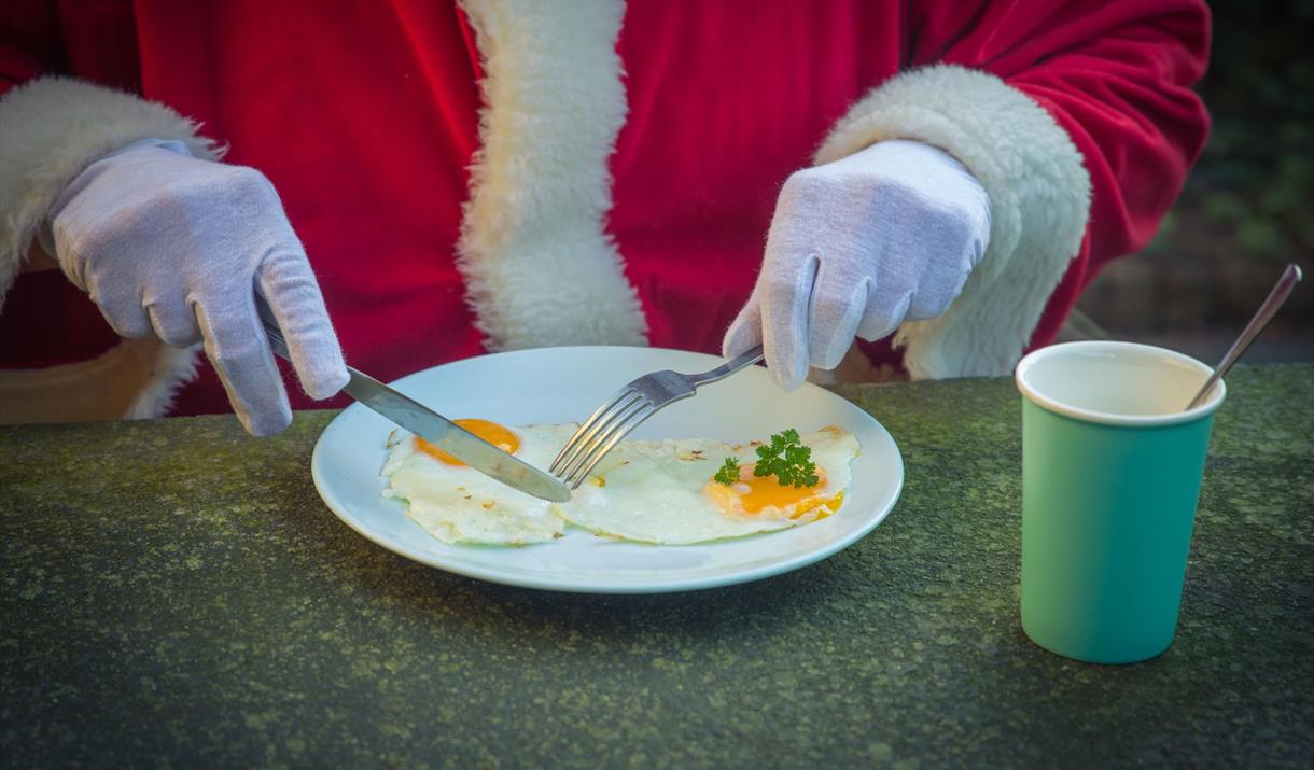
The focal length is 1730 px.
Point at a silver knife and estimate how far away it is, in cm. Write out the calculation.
Position in the image: (434, 425)
Opposite edges: (255, 305), (568, 500)
Apparent size = sqrt((568 - 255)**2 + (500 - 305)**2) = 369 px
Physical size ~ 15.7 cm
Depth = focal length * physical size / apparent size = 1730 * 15.7 / 369 = 73.6 cm
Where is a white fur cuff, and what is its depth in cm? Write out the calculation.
Position in the image: (1017, 207)
Opposite edges: (954, 67), (1012, 367)
Apparent size = sqrt((1012 - 954)**2 + (367 - 67)**2) = 306 px
Physical size ~ 15.8 cm
Depth = focal length * physical size / apparent size = 1730 * 15.8 / 306 = 89.3 cm
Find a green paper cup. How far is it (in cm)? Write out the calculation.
Position in the image: (1109, 494)
Opposite edges: (1096, 662), (1120, 341)
Apparent size = sqrt((1120 - 1096)**2 + (662 - 341)**2) = 322 px
Physical size ~ 11.9 cm
Depth = focal length * physical size / apparent size = 1730 * 11.9 / 322 = 63.9 cm
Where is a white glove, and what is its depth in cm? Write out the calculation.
Position in the image: (200, 268)
Opposite edges: (87, 168), (339, 389)
Apparent size = sqrt((339 - 87)**2 + (389 - 168)**2) = 335 px
Physical size ~ 14.9 cm
Depth = focal length * physical size / apparent size = 1730 * 14.9 / 335 = 76.9 cm
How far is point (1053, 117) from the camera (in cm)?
89.7
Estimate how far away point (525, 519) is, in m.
0.720
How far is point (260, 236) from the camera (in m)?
0.773
